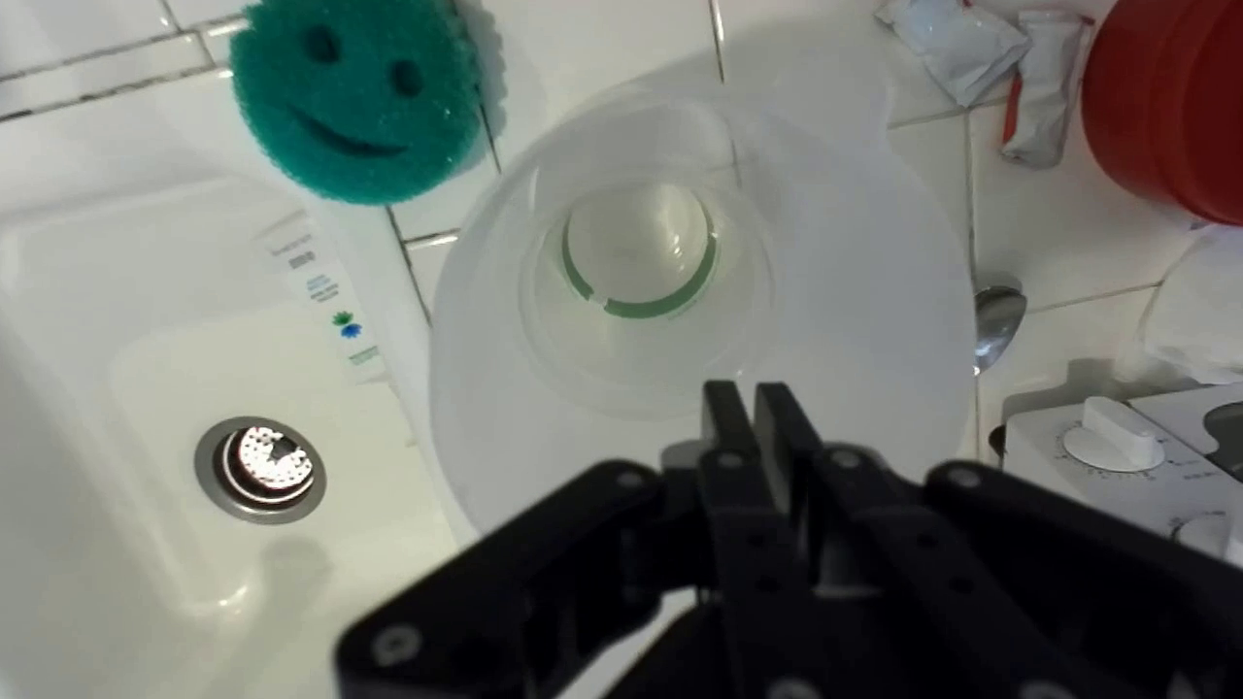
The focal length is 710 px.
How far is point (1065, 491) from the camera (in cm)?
32.2
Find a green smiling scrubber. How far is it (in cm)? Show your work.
Location: (355, 71)
Opposite edges: (238, 102), (478, 102)
Size in the image = 478 - 238 = 240 px
Physical size: about 9.3 cm
Depth = focal length * physical size / size in the image = 710 * 9.3 / 240 = 27.5 cm
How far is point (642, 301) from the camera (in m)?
0.362
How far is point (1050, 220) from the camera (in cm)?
35.9
